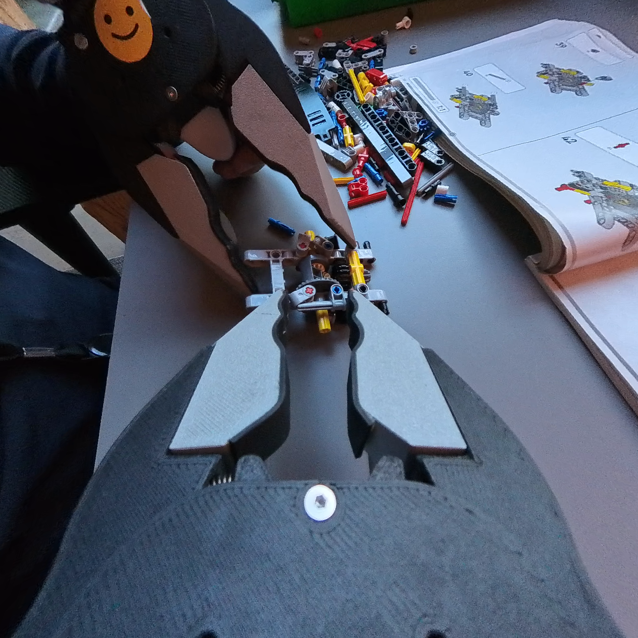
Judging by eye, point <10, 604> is 0.161 metres from the camera.
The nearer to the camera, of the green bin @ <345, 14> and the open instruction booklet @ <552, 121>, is the open instruction booklet.
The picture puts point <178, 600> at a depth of 0.039 metres.
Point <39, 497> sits 0.162 metres from the camera.
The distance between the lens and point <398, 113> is 0.224 metres.
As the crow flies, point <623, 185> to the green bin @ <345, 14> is 0.371 metres.
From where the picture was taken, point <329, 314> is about 0.161 metres away.
